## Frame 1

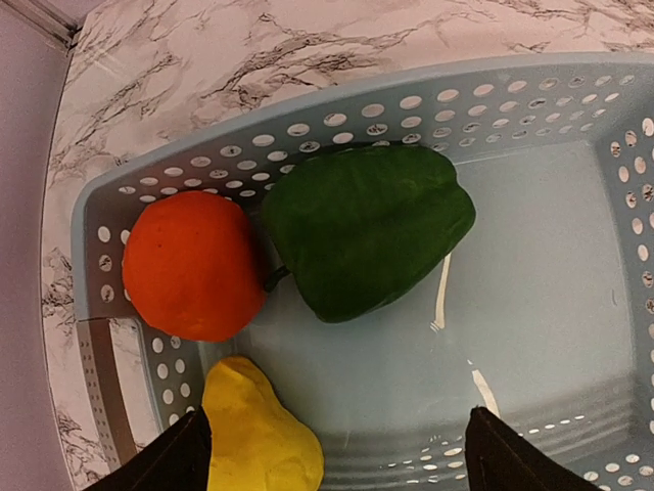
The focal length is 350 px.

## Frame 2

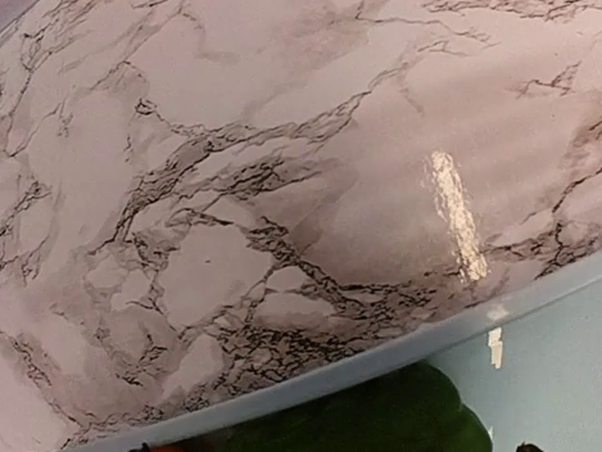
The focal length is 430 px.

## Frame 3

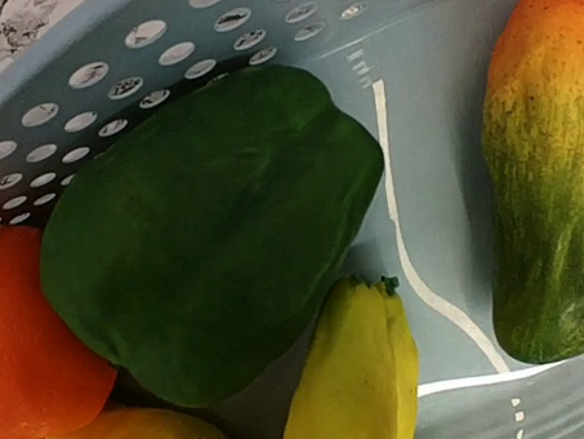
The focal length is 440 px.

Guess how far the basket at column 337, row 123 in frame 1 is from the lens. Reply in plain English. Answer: It's about 129 mm away.
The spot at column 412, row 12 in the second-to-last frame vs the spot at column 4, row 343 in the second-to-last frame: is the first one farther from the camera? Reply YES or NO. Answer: NO
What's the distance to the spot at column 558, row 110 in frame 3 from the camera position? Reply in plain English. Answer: It's 90 mm away.
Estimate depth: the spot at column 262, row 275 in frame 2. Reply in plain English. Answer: I'd estimate 181 mm.
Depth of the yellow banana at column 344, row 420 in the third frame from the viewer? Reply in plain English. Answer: Estimated at 98 mm.
